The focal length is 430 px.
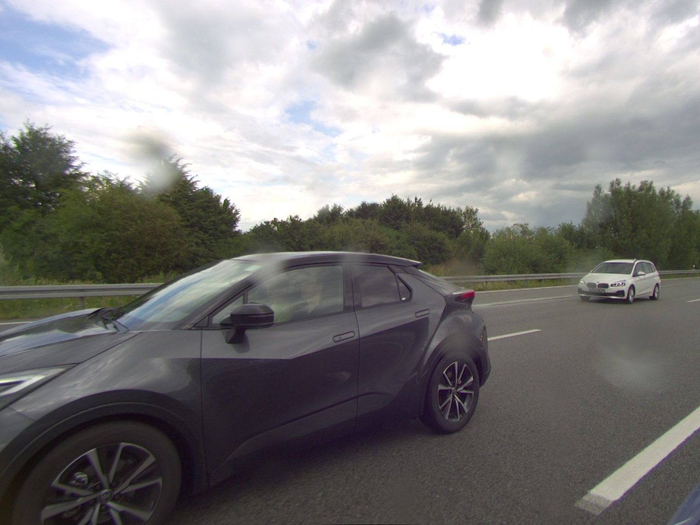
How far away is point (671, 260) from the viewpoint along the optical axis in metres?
50.5

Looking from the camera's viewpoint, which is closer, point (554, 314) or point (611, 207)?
point (554, 314)

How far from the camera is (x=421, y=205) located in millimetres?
71806

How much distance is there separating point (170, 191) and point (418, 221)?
119 feet

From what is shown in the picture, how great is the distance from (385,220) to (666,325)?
5561 cm

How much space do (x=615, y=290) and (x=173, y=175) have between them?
26.8m

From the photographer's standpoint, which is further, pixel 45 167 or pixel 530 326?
pixel 45 167

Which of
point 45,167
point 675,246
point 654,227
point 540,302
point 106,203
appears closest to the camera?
point 540,302

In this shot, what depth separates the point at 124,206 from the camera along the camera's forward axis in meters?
24.1

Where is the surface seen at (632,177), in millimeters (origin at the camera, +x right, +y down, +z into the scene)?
(30205, -8679, 44822)

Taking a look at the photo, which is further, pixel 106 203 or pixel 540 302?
pixel 106 203

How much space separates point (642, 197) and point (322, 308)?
169ft

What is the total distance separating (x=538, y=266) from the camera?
31.8 metres

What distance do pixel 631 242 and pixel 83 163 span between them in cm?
4799

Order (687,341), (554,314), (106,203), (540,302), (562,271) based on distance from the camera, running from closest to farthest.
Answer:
1. (687,341)
2. (554,314)
3. (540,302)
4. (106,203)
5. (562,271)

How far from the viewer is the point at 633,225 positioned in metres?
41.8

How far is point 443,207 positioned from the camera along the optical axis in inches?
2813

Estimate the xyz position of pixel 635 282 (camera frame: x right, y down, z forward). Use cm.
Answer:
(1035, 69, 1526)

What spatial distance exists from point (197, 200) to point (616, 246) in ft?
132

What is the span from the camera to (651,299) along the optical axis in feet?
53.3

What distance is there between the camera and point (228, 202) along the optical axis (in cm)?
3314

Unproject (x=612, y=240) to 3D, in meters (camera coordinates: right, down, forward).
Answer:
(26.77, -2.18, 42.88)

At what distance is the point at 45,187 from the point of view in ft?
92.5
